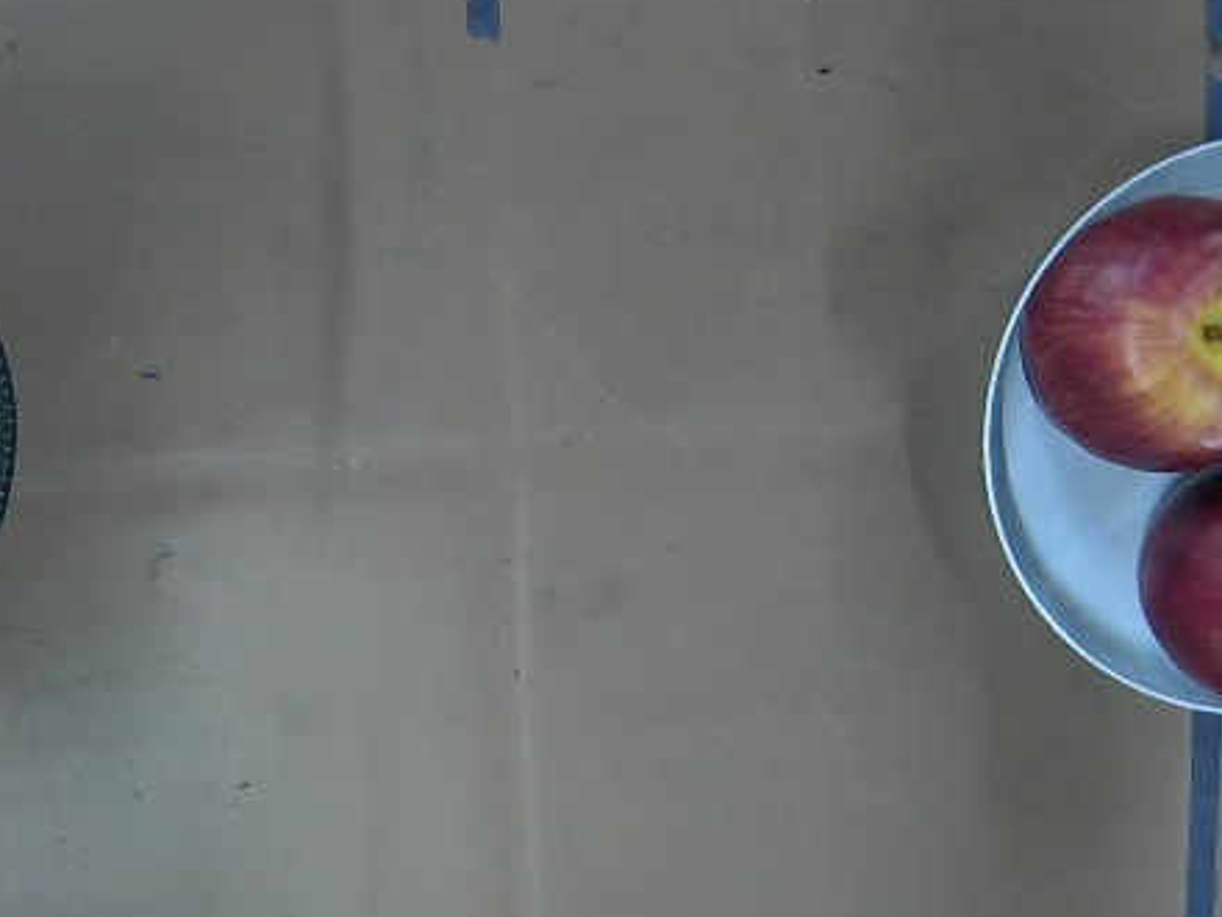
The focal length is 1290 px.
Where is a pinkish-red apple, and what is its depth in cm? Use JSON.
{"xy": [1178, 318], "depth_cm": 35.0}
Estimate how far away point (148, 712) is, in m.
0.44
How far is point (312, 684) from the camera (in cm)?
43.8
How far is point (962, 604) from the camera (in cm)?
43.3
